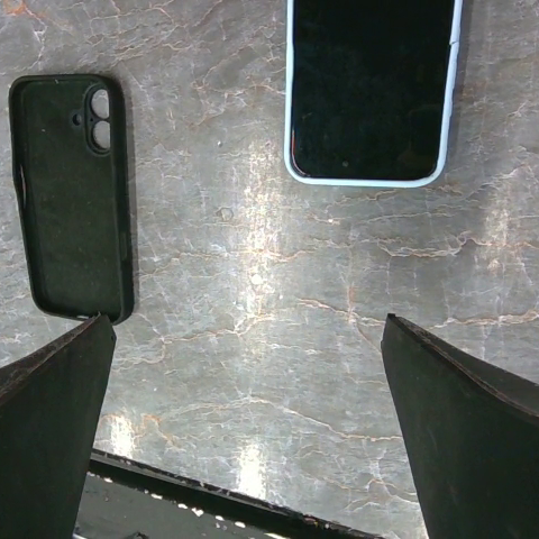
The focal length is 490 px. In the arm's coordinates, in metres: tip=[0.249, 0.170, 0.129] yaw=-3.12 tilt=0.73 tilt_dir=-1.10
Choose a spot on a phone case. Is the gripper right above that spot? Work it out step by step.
Phone case: pixel (362, 182)
Going straight down, the gripper lands at: (329, 253)
Error right in the image ≈ 0.017 m
Error up in the image ≈ 0.039 m
Image right, in the arm's axes = (cos(yaw), sin(yaw)) = (cos(-3.12), sin(-3.12)) = (-1.000, -0.022)
Image up, in the arm's axes = (-sin(yaw), cos(yaw)) = (0.022, -1.000)
Move = error right * image right + error up * image up = 0.017 * (-1.000, -0.022) + 0.039 * (0.022, -1.000) = (-0.016, -0.039) m
Goal = tip + move = (0.249, 0.170) + (-0.016, -0.039) = (0.233, 0.131) m
Distance to move = sqrt((-0.016)^2 + (-0.039)^2) = 0.042 m
Lined up (within 0.02 m)? 0.042 >= 0.02, so no
